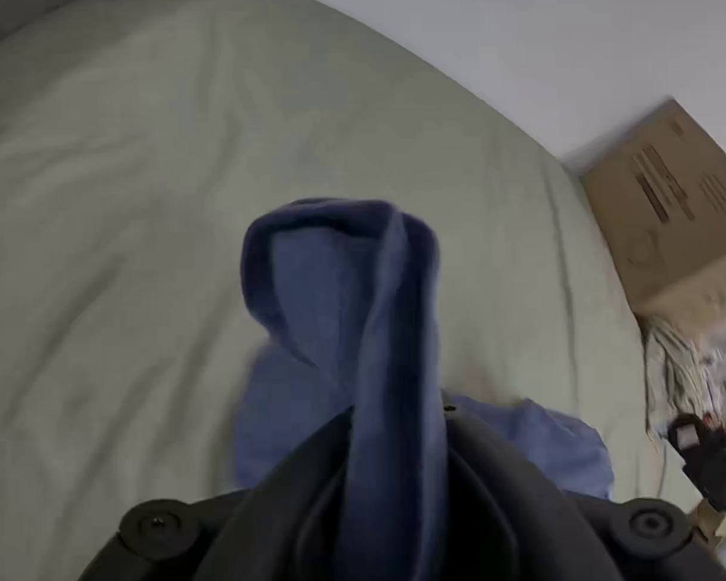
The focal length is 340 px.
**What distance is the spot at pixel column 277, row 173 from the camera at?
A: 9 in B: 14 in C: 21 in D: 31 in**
B

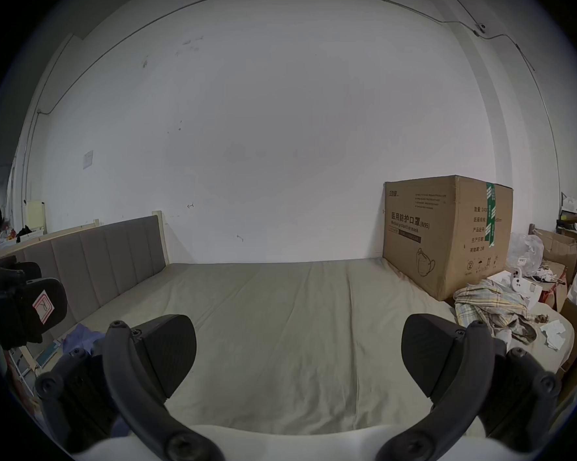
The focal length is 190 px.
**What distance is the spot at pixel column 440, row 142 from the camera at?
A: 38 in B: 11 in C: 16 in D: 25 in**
A

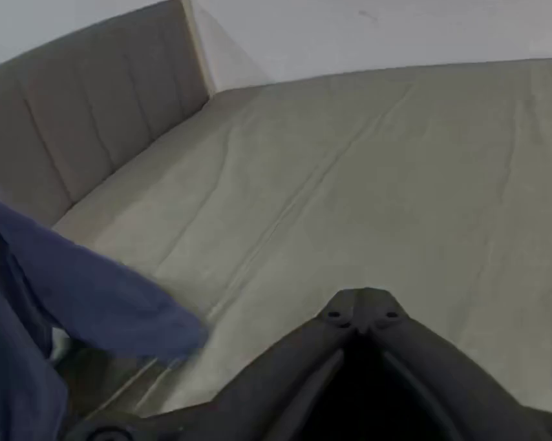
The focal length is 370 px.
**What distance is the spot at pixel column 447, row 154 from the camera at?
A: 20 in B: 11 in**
A

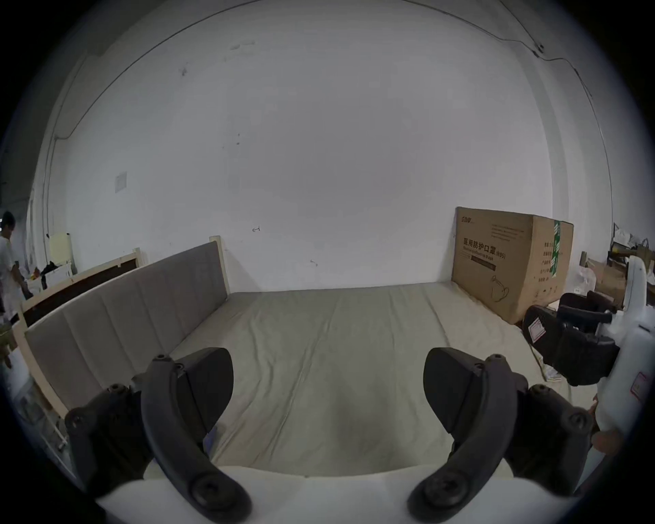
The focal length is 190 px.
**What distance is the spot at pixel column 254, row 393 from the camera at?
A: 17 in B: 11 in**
A

